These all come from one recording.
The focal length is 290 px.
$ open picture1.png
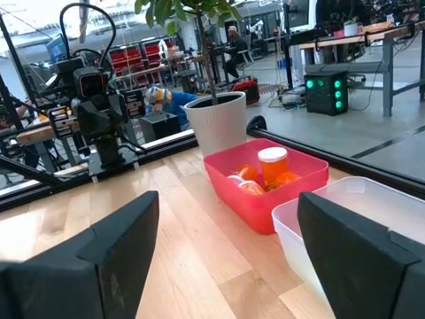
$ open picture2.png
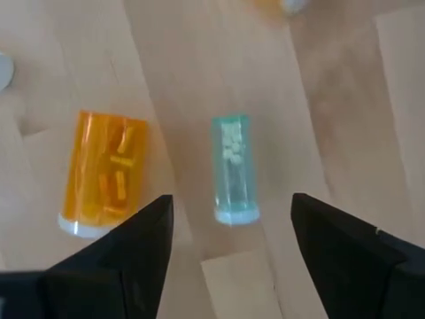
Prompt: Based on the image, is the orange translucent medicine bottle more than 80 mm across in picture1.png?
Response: no

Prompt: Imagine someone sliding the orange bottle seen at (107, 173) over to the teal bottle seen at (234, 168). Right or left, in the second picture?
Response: right

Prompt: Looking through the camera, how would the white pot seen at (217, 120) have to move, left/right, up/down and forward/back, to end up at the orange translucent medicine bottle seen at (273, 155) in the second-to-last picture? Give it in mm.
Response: right: 85 mm; down: 71 mm; back: 109 mm

